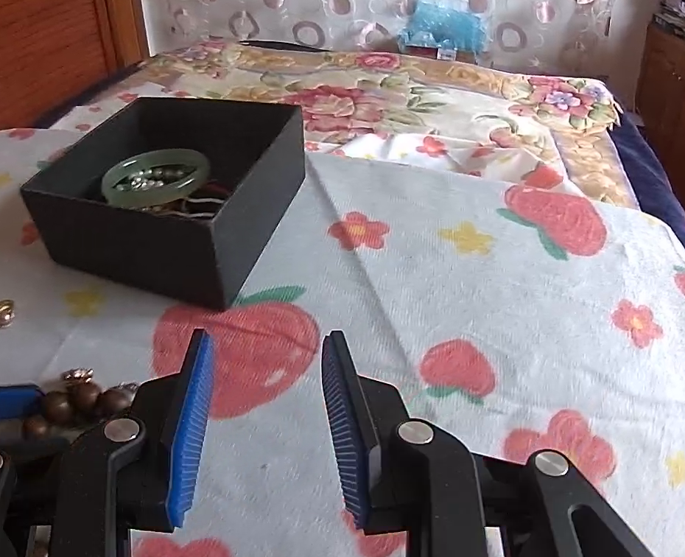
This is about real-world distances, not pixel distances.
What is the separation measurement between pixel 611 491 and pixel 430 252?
16.3cm

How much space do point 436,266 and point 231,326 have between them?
114mm

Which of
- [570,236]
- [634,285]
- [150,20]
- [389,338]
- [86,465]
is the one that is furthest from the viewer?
[150,20]

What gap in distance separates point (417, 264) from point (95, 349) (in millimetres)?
175

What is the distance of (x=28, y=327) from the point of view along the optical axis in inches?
8.00

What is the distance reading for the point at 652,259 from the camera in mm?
254

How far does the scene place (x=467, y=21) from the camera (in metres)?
1.661

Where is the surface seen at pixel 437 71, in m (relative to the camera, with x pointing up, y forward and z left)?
(0.585, 1.202, -0.292)

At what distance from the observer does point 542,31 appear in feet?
5.357

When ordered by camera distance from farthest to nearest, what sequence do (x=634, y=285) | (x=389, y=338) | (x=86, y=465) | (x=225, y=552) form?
(x=634, y=285) > (x=389, y=338) > (x=225, y=552) > (x=86, y=465)

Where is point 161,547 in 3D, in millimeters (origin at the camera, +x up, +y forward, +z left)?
(-101, 137, 61)

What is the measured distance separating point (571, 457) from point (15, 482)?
0.193m

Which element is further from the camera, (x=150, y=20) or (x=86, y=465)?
(x=150, y=20)

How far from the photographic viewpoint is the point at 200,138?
29.2cm

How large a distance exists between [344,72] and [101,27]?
2.502 ft

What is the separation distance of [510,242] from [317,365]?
0.143 m

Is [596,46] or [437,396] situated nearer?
[437,396]

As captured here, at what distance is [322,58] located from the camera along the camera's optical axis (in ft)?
4.212

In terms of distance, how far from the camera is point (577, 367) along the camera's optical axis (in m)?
0.200

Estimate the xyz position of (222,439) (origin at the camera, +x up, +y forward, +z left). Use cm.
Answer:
(-6.6, 17.2, 4.6)

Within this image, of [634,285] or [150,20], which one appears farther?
[150,20]

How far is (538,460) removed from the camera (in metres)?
0.075

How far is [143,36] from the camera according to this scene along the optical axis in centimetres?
197.9
